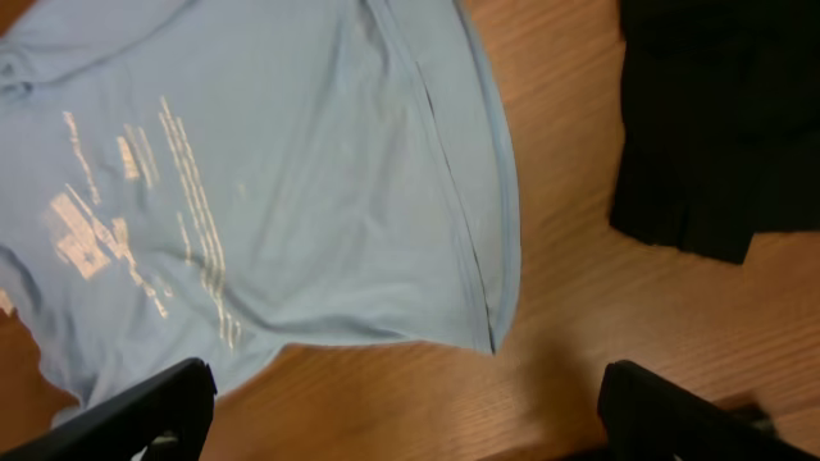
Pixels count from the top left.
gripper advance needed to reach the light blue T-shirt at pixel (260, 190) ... 295 millimeters
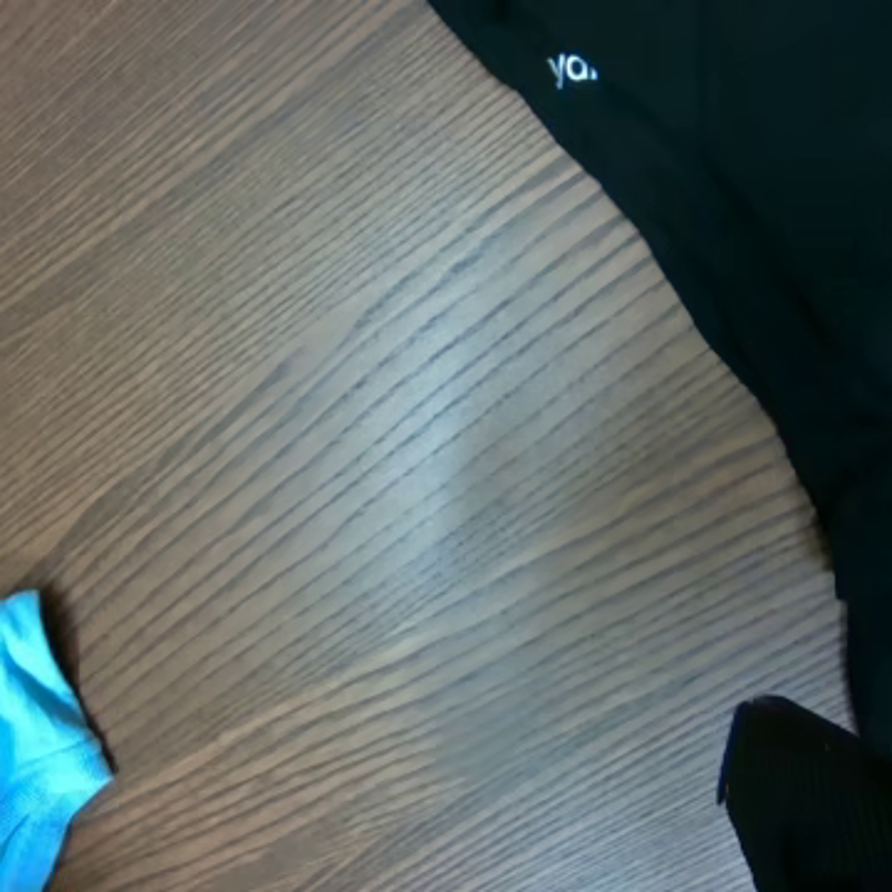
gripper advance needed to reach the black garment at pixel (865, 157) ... 208 millimeters
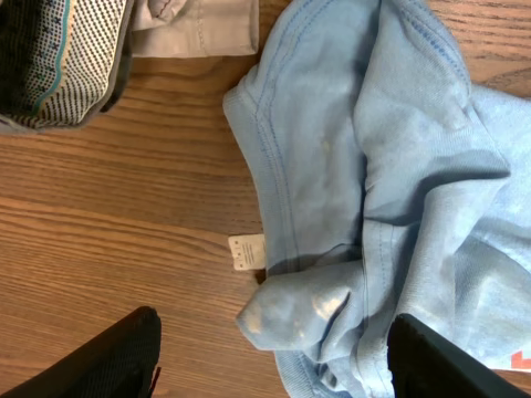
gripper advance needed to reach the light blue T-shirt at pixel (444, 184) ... 104 millimeters
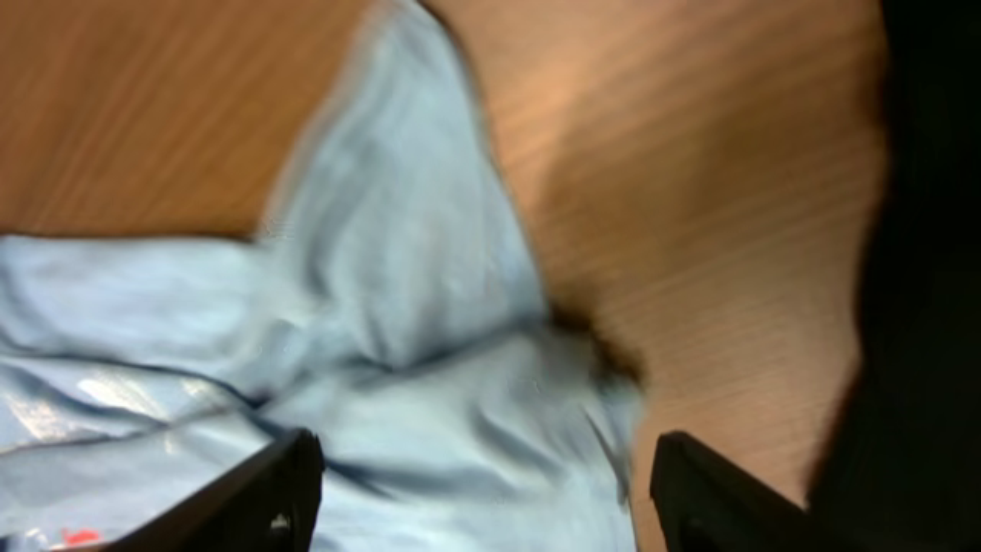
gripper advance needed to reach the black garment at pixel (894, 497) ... 57 millimeters
